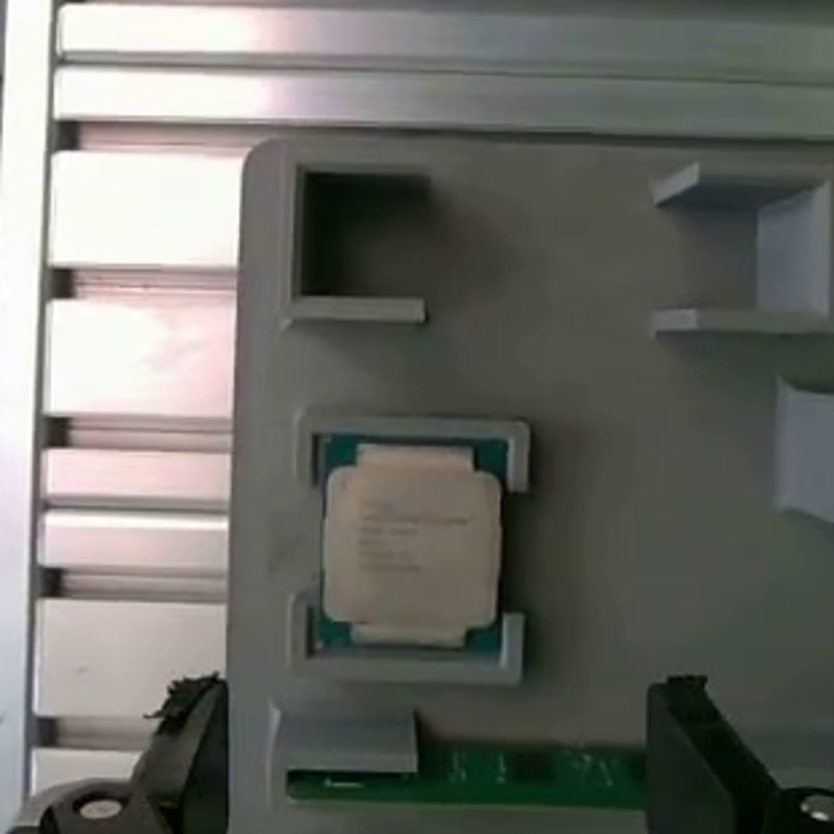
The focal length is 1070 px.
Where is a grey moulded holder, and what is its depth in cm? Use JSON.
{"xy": [781, 211], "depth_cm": 26.1}
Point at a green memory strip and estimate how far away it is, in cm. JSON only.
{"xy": [458, 776], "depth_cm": 25.7}
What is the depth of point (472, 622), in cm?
26.1
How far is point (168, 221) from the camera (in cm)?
28.7
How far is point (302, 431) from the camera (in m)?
0.265
